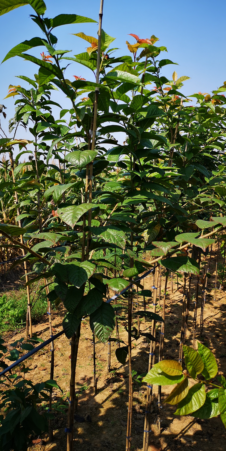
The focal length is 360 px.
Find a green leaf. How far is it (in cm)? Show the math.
Pixel: (69, 20)
Opposite edges: (50, 20), (95, 20)
Apparent size = 95 - 50 = 45 px
Physical size ≈ 16.2 cm
Depth = focal length × physical size / apparent size = 360 × 16.2 / 45 = 129.6 cm
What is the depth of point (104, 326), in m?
1.394
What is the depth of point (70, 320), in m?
1.387
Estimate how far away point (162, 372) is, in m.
1.087
